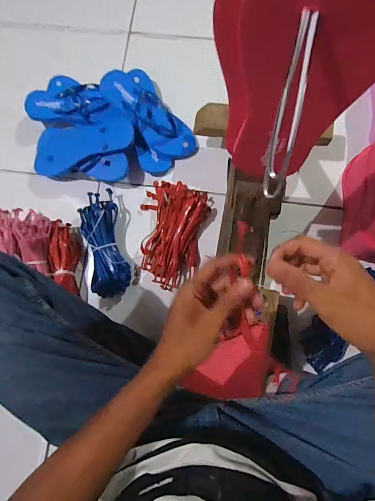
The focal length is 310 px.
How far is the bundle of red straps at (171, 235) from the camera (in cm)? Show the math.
Edge pixels: (183, 183), (161, 288)
True size ≈ 23.3 cm
Size in pixels = √((183 - 161)² + (288 - 183)²) = 107 px
Depth = focal length × true size / size in pixels = 310 × 23.3 / 107 = 67.5 cm
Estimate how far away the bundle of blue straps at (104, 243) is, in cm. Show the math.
Edge pixels: (96, 192), (114, 297)
True size ≈ 23.3 cm
Size in pixels = √((114 - 96)² + (297 - 192)²) = 107 px
Depth = focal length × true size / size in pixels = 310 × 23.3 / 107 = 67.5 cm
